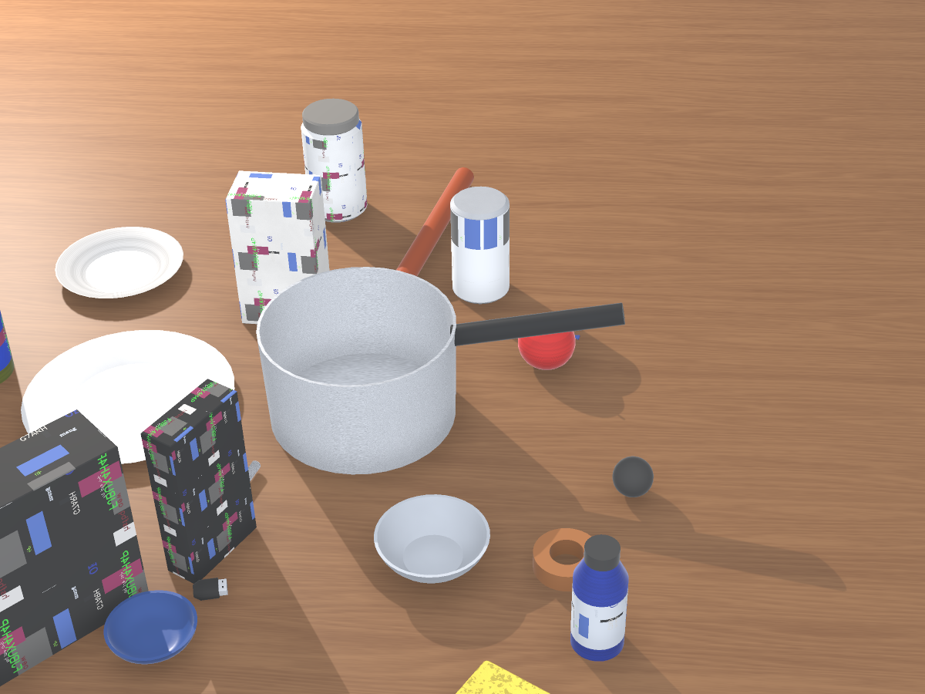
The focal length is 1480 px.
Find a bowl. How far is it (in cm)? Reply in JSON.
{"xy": [150, 627], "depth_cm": 131.5}
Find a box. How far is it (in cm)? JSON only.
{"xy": [200, 480], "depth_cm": 130.8}
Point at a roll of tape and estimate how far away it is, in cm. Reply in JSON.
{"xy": [553, 548], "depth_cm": 137.1}
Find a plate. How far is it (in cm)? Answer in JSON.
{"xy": [123, 383], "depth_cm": 158.8}
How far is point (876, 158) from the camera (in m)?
1.937
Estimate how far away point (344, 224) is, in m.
1.835
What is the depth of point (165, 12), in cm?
232.6
